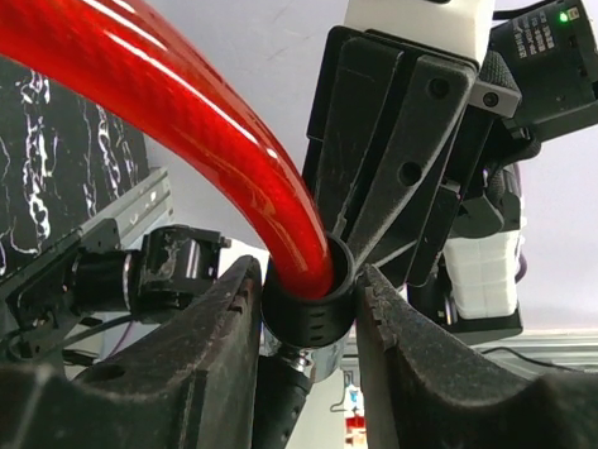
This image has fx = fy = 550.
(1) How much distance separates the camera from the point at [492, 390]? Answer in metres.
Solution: 0.039 m
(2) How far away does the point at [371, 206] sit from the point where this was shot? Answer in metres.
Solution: 0.202 m
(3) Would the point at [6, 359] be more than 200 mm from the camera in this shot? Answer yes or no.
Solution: yes
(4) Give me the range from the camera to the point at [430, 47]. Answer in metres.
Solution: 0.214 m
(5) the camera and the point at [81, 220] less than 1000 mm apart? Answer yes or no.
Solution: yes
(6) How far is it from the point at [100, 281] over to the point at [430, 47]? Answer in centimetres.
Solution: 41.1 cm
